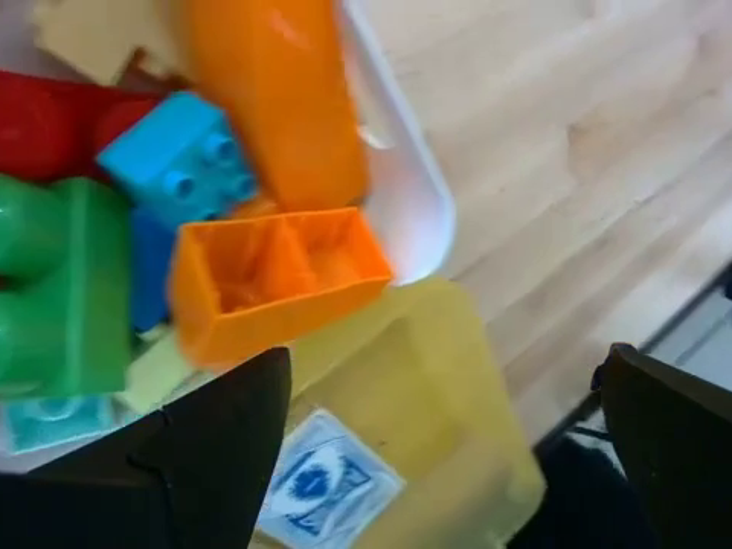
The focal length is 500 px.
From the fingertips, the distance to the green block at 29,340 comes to 110 mm.
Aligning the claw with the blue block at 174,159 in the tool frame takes 72 mm left and 40 mm up.
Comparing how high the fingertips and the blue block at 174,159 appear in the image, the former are lower.
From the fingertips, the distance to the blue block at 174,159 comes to 93 mm.
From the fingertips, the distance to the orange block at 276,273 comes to 79 mm.
